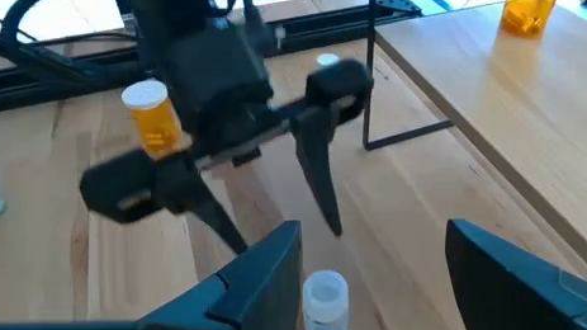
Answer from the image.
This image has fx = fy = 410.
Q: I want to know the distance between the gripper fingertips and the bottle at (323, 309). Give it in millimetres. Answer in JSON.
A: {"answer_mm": 186}
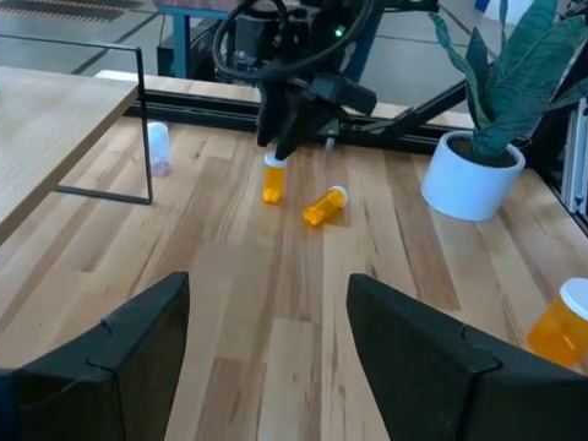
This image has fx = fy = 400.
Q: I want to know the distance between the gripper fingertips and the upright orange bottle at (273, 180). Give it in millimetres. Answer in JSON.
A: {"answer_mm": 376}
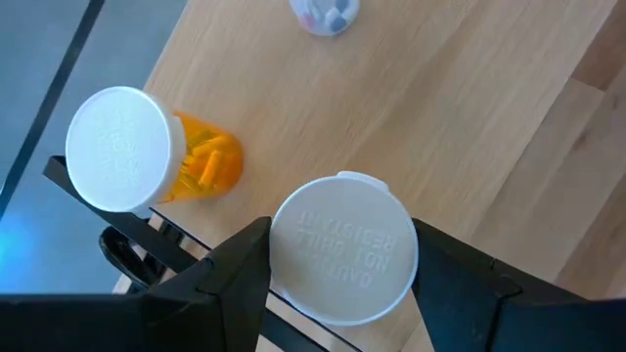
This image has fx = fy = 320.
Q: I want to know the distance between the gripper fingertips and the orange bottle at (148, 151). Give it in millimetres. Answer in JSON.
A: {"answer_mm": 72}
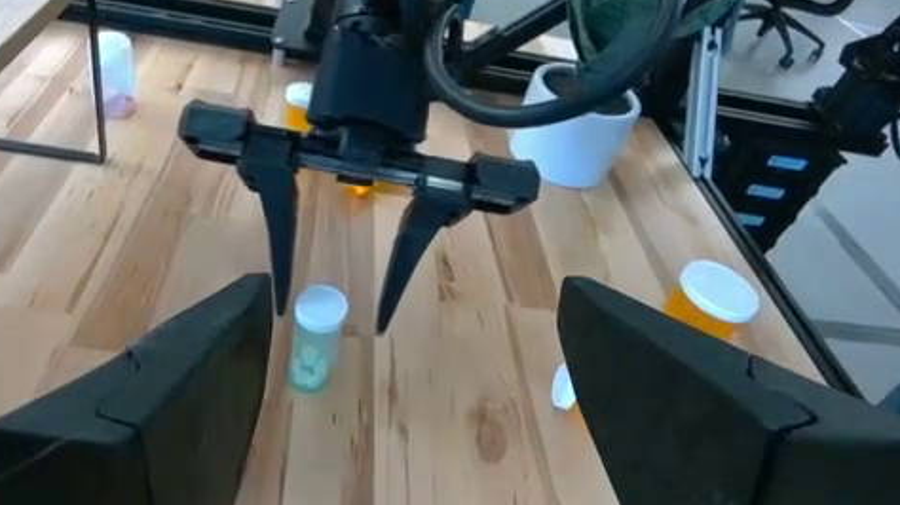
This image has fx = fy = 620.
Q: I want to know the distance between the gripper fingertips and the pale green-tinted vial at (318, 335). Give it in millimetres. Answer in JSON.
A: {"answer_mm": 210}
